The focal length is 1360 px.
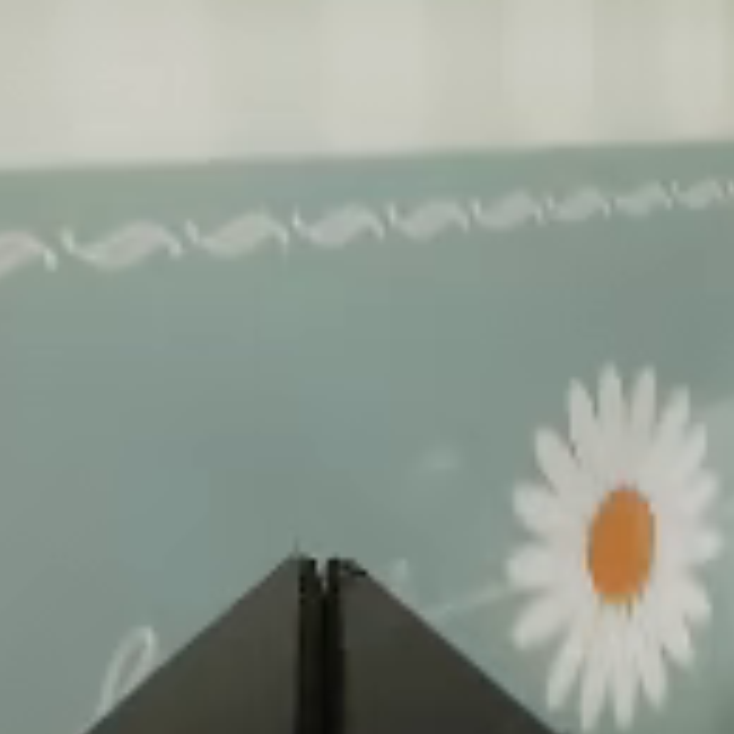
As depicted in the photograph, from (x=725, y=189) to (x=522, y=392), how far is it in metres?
0.13

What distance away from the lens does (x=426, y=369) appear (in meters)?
0.39

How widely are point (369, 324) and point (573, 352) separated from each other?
9.1 centimetres

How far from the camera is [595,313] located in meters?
0.45

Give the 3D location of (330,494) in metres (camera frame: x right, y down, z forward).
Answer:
(-0.010, 0.035, 0.369)

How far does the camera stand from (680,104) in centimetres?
47.4

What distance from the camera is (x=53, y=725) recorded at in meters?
0.31

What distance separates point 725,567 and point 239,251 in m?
0.25

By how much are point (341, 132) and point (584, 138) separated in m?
0.10

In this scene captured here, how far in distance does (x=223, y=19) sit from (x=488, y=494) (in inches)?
6.42

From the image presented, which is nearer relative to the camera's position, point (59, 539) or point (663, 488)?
point (59, 539)

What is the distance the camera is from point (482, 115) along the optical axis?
1.328 ft

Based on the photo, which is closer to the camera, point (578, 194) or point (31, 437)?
point (31, 437)

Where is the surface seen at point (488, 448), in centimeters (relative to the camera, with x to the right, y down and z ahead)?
(3.7, 2.5, 41.3)

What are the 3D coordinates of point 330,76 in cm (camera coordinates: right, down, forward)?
(-1.0, -7.8, 36.3)

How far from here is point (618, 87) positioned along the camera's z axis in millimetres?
449

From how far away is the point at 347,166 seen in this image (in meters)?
0.37

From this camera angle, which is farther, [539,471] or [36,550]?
[539,471]

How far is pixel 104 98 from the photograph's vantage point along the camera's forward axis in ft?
1.04

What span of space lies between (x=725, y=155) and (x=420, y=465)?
0.19 metres

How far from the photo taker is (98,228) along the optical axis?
317 mm
